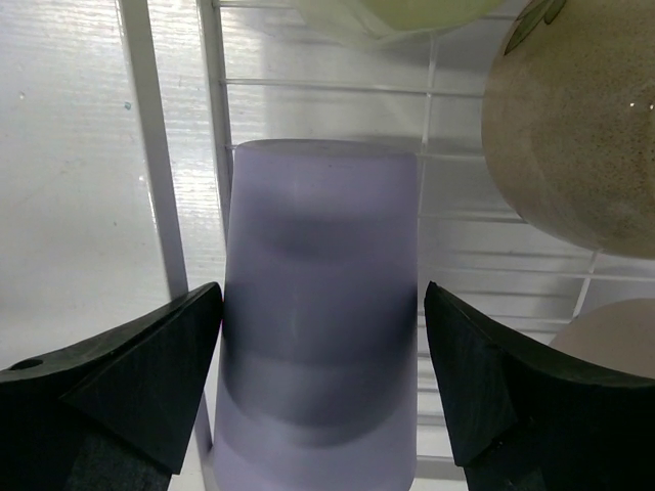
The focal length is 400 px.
Left or right in the image: which way should the tan speckled rounded dish @ (573, 134) be moved to line up with the gripper?
left
left or right: which way does the tan speckled rounded dish @ (573, 134) go to reach the tumbler?
left
Would the gripper's fingertips be short of the tan speckled rounded dish @ (573, 134) after a 9 mm push forward?
Yep
